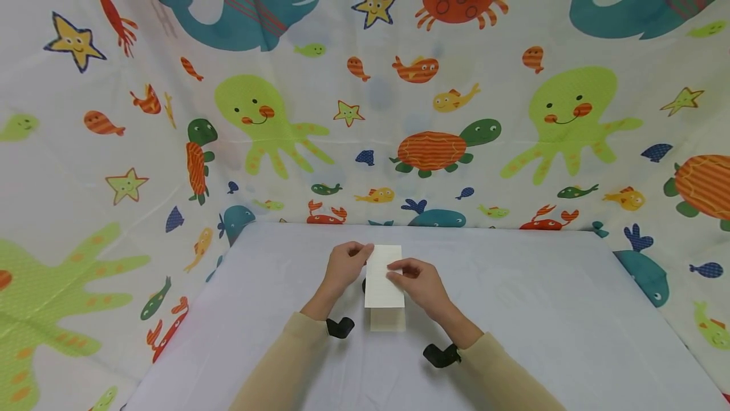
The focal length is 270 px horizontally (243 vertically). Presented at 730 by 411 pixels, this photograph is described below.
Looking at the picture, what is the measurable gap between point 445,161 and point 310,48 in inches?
14.39

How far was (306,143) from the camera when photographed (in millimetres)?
618

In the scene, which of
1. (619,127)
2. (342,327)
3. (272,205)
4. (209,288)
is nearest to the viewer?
(342,327)

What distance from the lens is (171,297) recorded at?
53.4 centimetres

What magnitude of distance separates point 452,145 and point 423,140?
0.206 feet

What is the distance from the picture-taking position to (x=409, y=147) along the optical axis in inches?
23.35

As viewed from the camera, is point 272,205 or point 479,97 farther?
point 272,205

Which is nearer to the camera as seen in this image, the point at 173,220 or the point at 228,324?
the point at 173,220

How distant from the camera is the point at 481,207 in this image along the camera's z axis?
0.702 metres

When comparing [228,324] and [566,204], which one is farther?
[566,204]

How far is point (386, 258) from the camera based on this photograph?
53.3 centimetres

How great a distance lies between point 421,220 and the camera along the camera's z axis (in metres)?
0.765

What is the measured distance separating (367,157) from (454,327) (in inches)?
16.43

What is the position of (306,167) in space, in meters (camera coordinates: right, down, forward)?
(-0.162, -0.108, 0.664)

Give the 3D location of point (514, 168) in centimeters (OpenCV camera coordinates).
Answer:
(32.0, -9.5, 59.9)

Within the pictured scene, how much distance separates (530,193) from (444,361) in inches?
18.35

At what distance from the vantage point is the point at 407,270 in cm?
51.5

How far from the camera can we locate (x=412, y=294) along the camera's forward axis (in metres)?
0.456

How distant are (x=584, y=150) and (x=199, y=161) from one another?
2.788 ft

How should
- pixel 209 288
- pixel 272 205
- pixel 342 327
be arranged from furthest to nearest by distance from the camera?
1. pixel 272 205
2. pixel 209 288
3. pixel 342 327

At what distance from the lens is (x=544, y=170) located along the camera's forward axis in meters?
0.596

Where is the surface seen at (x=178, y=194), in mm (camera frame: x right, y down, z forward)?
(-362, -24, 502)

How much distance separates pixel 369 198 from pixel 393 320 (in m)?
0.334
